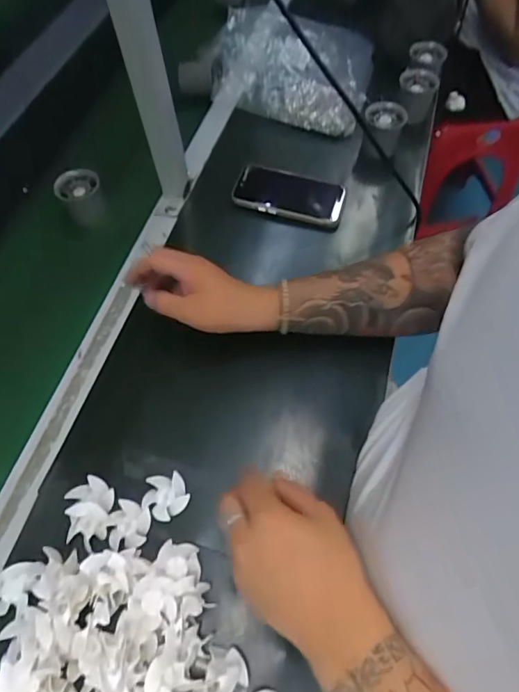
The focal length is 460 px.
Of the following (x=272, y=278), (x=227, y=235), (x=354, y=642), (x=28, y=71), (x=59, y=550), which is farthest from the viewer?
(x=28, y=71)

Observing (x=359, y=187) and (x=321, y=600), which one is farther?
(x=359, y=187)

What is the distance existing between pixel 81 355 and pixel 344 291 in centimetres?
29.6

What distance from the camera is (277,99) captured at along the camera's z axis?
27.57 inches

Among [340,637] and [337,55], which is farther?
[337,55]

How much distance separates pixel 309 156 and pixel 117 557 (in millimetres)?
560

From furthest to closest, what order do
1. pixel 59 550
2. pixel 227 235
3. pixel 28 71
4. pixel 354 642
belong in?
pixel 28 71 > pixel 227 235 > pixel 59 550 > pixel 354 642

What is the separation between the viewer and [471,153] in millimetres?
1125

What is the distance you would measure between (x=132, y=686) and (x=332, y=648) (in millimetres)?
167

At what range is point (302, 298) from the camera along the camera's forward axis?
46.4 centimetres

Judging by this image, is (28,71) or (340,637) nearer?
(340,637)

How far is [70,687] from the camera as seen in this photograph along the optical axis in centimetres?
35.3

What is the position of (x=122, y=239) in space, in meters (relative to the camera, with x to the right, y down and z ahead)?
(-0.191, -0.149, 0.642)

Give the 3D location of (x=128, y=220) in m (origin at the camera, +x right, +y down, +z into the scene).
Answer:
(-0.179, -0.172, 0.629)

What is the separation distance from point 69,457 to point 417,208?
52.4 cm

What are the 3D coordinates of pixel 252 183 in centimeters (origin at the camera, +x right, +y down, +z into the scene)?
(-0.9, -21.9, 62.0)

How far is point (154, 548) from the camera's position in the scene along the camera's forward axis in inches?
16.19

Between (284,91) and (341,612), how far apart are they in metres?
0.68

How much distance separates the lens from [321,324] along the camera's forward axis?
1.574 ft

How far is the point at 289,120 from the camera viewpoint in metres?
0.69

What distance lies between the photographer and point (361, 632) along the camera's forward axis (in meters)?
0.28

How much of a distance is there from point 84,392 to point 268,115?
1.638ft

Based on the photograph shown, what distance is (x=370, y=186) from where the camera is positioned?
2.122 feet
